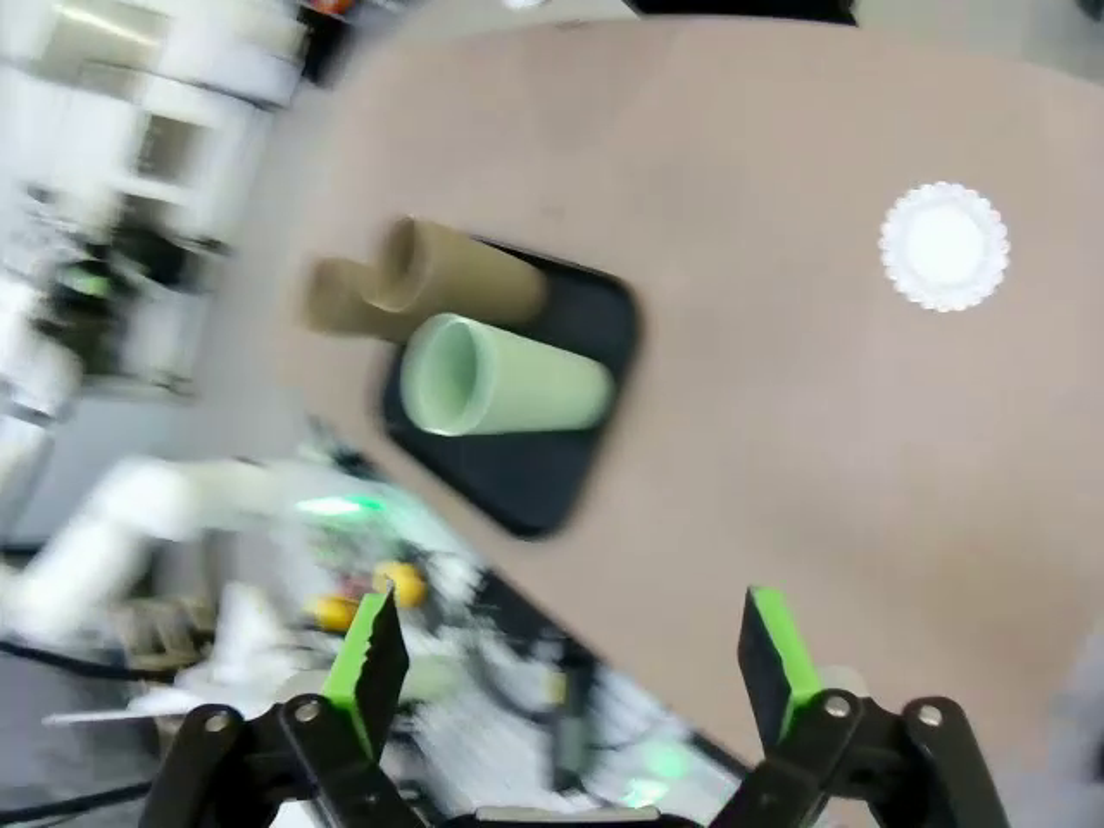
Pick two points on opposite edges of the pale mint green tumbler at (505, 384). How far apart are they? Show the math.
Physical size: about 7.6 cm
Edges: (489, 433), (521, 336)
Size in pixels = sqrt((521 - 489)^2 + (433 - 336)^2) = 102 px
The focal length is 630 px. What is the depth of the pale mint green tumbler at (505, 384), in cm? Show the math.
Depth = focal length * physical size / size in pixels = 630 * 7.6 / 102 = 46.9 cm
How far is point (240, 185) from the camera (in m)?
3.500
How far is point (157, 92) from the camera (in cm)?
286.5
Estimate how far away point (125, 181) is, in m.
2.971
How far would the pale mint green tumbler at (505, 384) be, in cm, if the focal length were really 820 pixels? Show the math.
Depth = focal length * physical size / size in pixels = 820 * 7.6 / 102 = 61.1 cm
